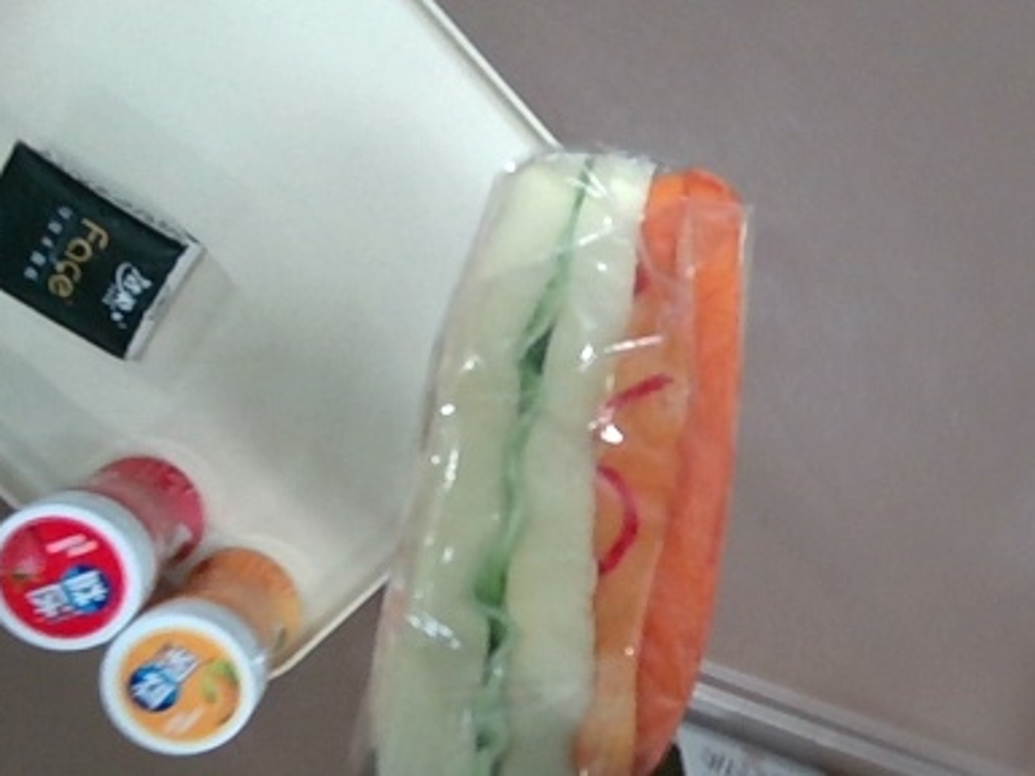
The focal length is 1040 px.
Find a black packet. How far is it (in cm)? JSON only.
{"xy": [95, 265], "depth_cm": 39.2}
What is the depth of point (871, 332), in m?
0.447
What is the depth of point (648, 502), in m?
0.134
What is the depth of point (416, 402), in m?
0.438
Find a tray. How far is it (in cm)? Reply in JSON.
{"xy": [168, 14], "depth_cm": 40.3}
